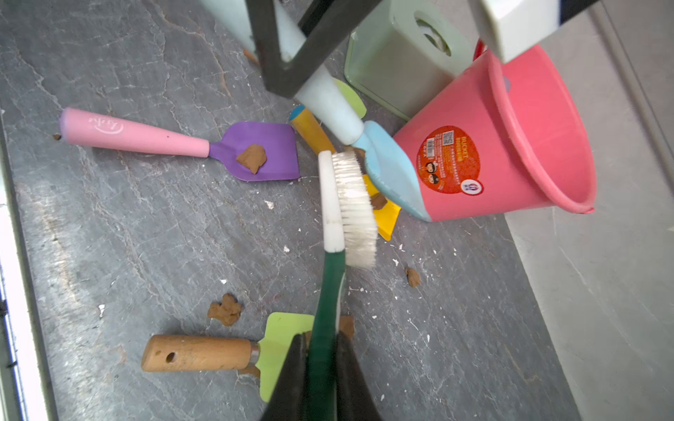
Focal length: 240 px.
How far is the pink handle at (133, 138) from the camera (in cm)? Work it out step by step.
Real size ≈ 2.3 cm
Endpoints: (131, 151), (137, 123)
Apparent size = sqrt((137 - 131)^2 + (151 - 123)^2) = 29 px
Depth = focal length * real size / apparent size = 240 * 2.3 / 29 = 19.0 cm
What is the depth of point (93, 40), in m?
0.23
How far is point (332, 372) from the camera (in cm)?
7.5
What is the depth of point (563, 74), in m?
0.43
